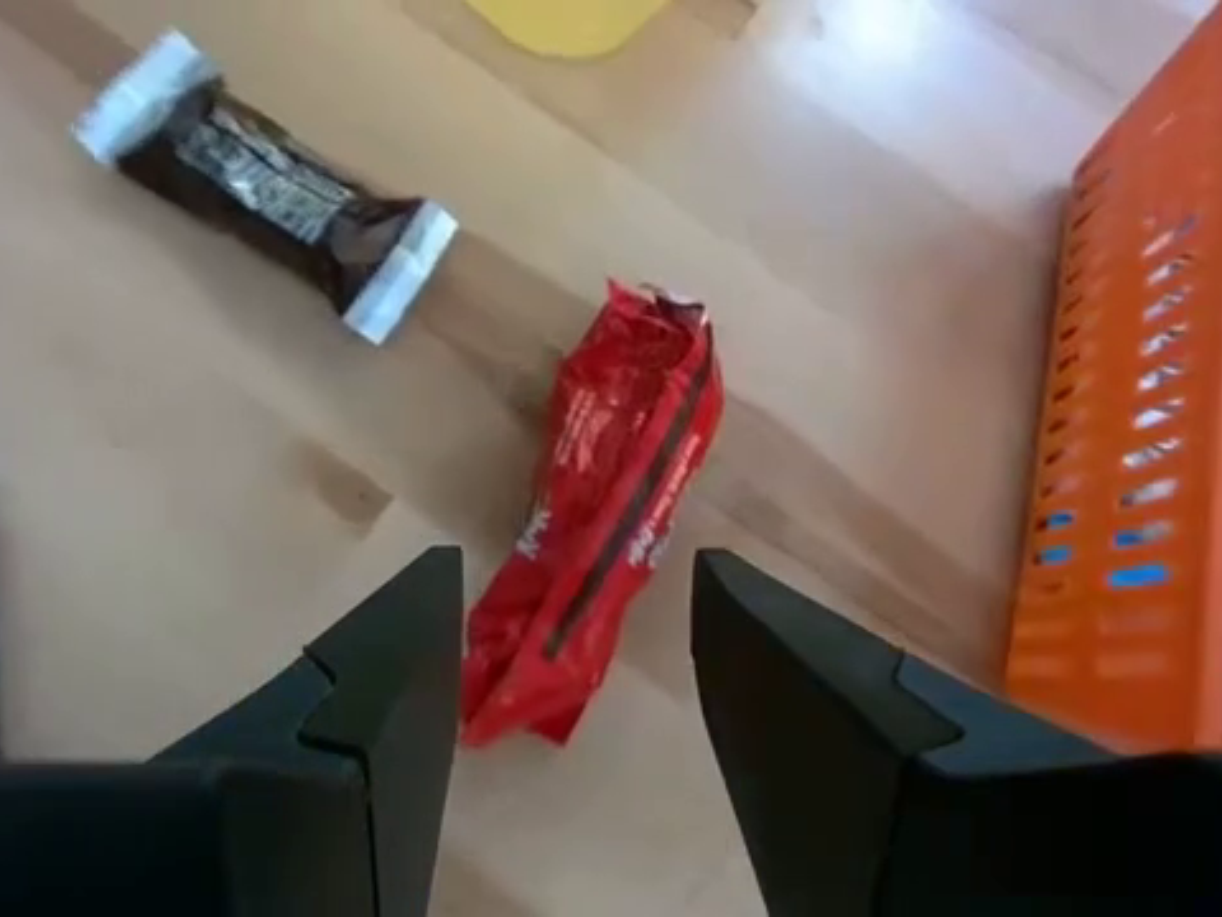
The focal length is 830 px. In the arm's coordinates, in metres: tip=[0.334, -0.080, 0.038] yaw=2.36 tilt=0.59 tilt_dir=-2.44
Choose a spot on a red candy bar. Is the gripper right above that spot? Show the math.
Red candy bar: at (596, 541)
Where the gripper would land: (572, 605)
Gap right in the picture ≈ 0.004 m
Gap up in the picture ≈ 0.011 m
Picture right, in the arm's axes = (cos(yaw), sin(yaw)) = (cos(2.36), sin(2.36)) = (-0.710, 0.704)
Picture up, in the arm's axes = (-sin(yaw), cos(yaw)) = (-0.704, -0.710)
Move = gap right × picture right + gap up × picture up = 0.004 × (-0.710, 0.704) + 0.011 × (-0.704, -0.710) = (-0.011, -0.005) m
New position = tip + move = (0.334, -0.080) + (-0.011, -0.005) = (0.323, -0.085) m
Length of the move = √((-0.011)² + (-0.005)²) = 0.012 m
Lined up (within 0.02 m)? 0.012 < 0.02, so yes
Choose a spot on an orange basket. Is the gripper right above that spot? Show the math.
Orange basket: at (1185, 411)
Where the gripper would land: (572, 605)
Gap right in the picture ≈ 0.094 m
Gap up in the picture ≈ 0.029 m
Picture right, in the arm's axes = (cos(yaw), sin(yaw)) = (cos(2.36), sin(2.36)) = (-0.710, 0.704)
Picture up, in the arm's axes = (-sin(yaw), cos(yaw)) = (-0.704, -0.710)
Move = gap right × picture right + gap up × picture up = 0.094 × (-0.710, 0.704) + 0.029 × (-0.704, -0.710) = (-0.087, 0.046) m
New position = tip + move = (0.334, -0.080) + (-0.087, 0.046) = (0.247, -0.034) m
Length of the move = √((-0.087)² + 0.046²) = 0.098 m
Lined up (within 0.02 m)? 0.098 ≥ 0.02, so no
